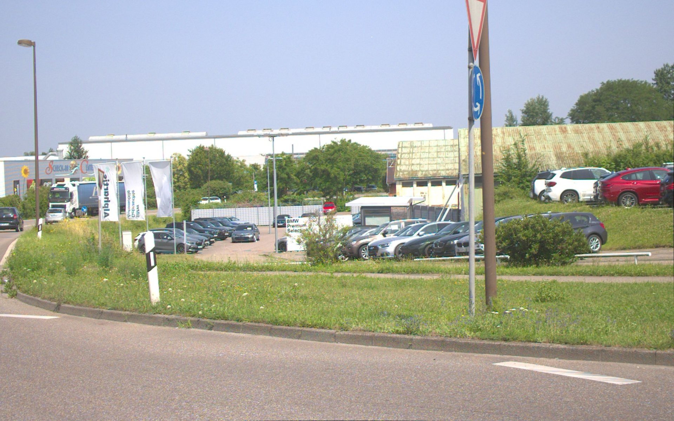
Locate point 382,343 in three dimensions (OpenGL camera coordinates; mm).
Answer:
(479, -1374, -12143)

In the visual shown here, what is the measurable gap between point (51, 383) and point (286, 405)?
2.55 m

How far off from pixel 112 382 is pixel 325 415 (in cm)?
254

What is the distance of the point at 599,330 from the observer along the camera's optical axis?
508 inches

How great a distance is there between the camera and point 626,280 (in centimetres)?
2320

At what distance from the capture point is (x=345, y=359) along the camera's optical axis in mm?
11333

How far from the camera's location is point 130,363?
11.4 metres

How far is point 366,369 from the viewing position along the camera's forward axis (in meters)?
10.5

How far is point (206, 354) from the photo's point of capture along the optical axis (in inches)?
473

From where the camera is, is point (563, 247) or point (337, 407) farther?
point (563, 247)

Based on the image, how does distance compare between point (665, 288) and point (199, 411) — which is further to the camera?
point (665, 288)

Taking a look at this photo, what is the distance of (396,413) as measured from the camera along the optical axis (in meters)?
8.38

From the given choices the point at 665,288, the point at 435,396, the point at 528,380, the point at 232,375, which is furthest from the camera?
the point at 665,288

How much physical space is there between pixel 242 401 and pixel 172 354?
3.14 m

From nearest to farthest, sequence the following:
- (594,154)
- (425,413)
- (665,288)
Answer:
1. (425,413)
2. (665,288)
3. (594,154)

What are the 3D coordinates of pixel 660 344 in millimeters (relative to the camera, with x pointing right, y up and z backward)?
(2855, -1203, -10529)

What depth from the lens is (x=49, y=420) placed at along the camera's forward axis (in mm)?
8422

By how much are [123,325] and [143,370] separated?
4.08m

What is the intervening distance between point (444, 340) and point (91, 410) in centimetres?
412

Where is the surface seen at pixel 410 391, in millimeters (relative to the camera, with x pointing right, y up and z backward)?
(579, -1411, -9242)

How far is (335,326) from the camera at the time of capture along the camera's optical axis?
1285 centimetres

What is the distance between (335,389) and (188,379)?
1.52m

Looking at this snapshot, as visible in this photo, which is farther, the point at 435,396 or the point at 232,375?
the point at 232,375
